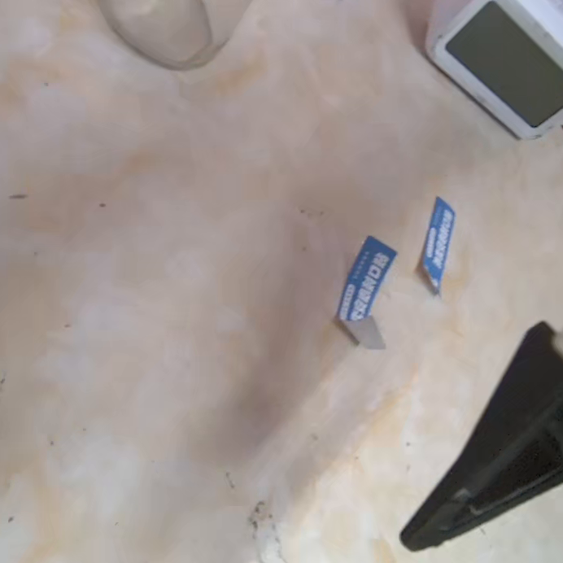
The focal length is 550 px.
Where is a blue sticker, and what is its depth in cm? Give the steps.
Pixel: (368, 270)
Endpoints: (347, 321), (381, 242)
Span in the image = sqrt((381 - 347)**2 + (321 - 242)**2) = 86 px
Physical span ~ 4.9 cm
Depth = focal length * physical span / span in the image = 550 * 4.9 / 86 = 31.3 cm
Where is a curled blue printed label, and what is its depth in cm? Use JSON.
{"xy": [439, 236], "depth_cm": 37.9}
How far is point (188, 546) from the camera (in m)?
0.225
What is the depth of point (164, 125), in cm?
28.2
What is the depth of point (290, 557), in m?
0.249
